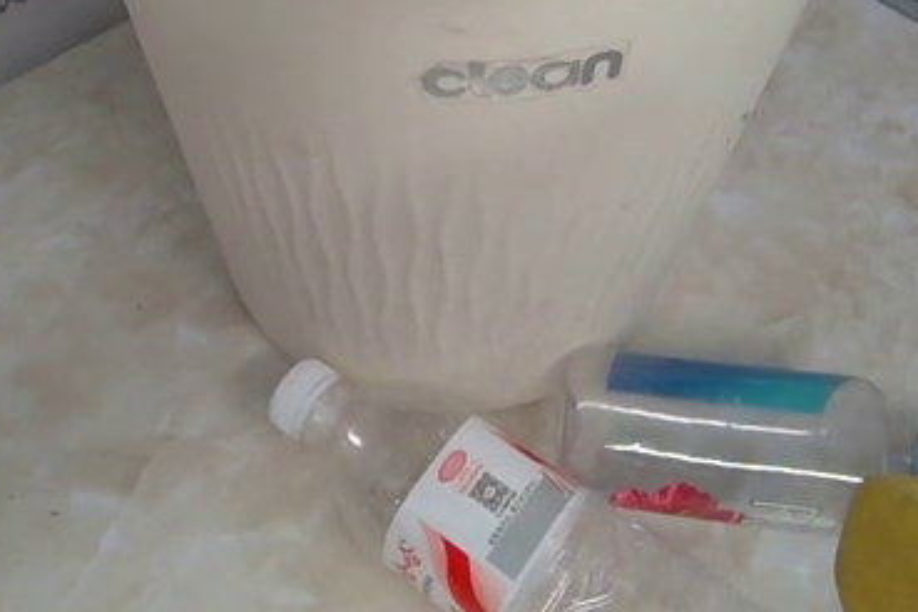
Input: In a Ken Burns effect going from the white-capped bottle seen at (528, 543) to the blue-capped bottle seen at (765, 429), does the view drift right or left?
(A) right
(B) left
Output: A
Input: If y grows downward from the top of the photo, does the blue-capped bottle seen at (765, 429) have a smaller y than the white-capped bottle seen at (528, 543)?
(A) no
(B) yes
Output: B
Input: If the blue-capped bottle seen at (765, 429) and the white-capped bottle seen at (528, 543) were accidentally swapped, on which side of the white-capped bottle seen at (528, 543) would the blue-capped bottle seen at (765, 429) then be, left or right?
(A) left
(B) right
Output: A
